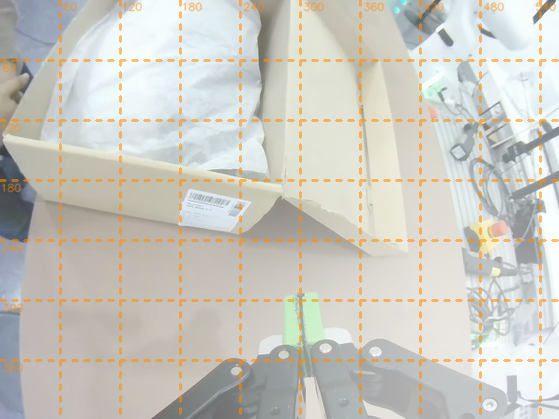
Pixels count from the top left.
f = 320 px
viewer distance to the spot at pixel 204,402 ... 3.0 in
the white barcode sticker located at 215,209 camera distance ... 10.1 in
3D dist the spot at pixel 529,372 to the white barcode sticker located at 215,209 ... 24.0 in
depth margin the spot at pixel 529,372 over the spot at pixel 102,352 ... 6.3 in
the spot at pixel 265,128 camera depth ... 11.8 in
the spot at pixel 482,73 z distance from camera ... 39.9 in
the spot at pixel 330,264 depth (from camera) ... 14.4 in
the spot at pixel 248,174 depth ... 9.8 in
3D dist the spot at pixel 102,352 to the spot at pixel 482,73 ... 56.4 in
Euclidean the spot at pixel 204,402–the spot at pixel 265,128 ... 10.3 in
